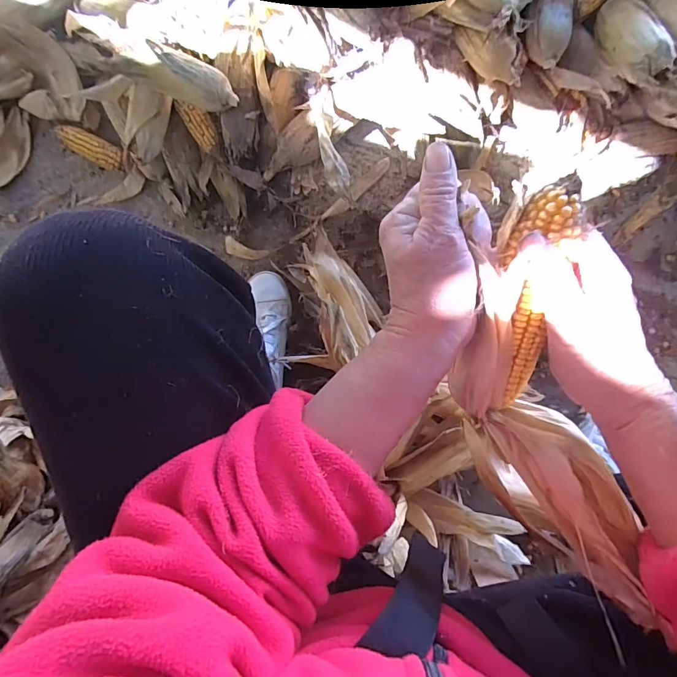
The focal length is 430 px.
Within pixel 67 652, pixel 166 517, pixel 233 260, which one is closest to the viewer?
pixel 67 652

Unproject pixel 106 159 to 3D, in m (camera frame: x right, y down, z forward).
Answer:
(-0.398, -0.308, 0.738)

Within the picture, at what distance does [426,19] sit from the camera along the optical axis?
0.59 m

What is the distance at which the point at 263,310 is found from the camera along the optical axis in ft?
2.15

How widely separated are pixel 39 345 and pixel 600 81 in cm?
74.9

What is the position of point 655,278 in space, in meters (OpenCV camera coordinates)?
(0.480, -0.091, 0.652)

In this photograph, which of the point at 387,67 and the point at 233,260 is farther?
the point at 233,260

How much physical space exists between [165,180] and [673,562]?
777 mm

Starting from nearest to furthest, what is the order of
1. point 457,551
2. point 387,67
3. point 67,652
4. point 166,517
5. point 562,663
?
point 67,652 < point 166,517 < point 562,663 < point 457,551 < point 387,67

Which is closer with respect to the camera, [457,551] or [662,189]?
[457,551]

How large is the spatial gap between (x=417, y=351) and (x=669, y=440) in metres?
0.14

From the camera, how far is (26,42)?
2.417 feet

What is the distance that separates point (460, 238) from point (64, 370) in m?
0.25

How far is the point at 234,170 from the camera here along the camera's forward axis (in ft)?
2.21

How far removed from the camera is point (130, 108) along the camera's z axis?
2.161ft

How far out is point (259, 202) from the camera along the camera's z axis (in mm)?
719

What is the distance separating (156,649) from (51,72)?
3.153 feet

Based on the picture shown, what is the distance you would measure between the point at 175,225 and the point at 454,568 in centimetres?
67.8

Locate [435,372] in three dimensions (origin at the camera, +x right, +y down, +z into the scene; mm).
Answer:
(60, 21, 266)

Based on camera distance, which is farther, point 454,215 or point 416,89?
point 416,89

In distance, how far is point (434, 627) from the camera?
0.852ft

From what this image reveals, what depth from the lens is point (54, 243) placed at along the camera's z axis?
244 millimetres

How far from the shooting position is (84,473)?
0.28m
